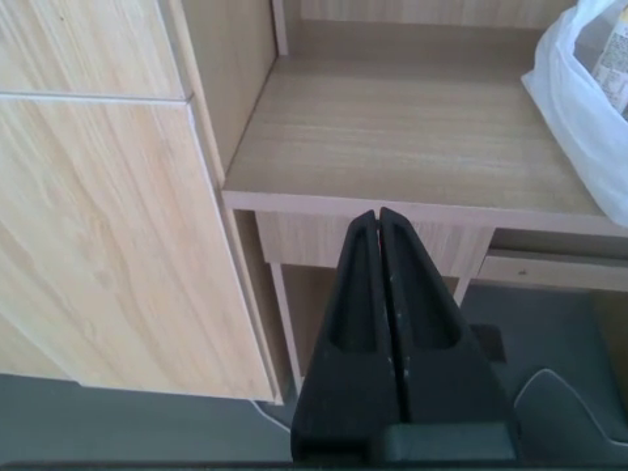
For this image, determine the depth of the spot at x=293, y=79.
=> 60.8 centimeters
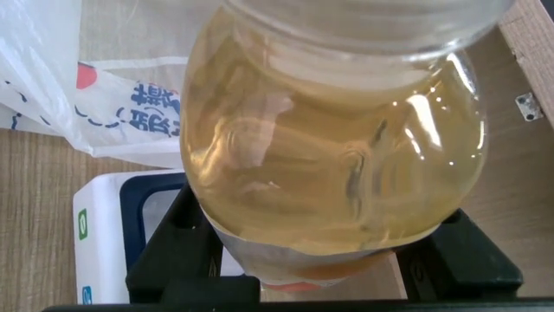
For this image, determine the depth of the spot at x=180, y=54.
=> 29.5 centimeters
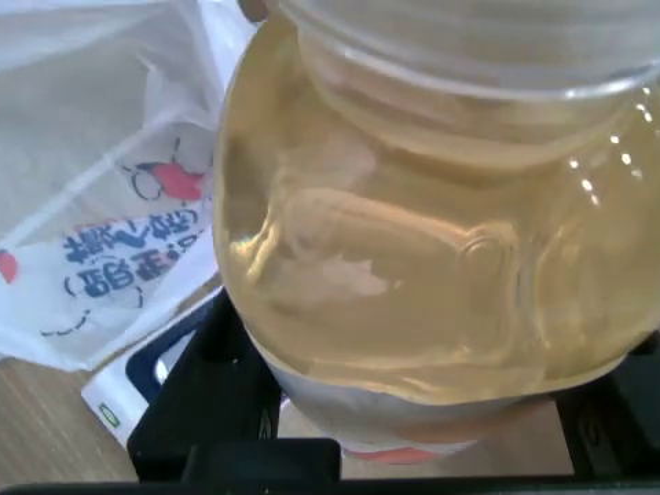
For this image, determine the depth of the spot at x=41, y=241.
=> 32.2 centimeters
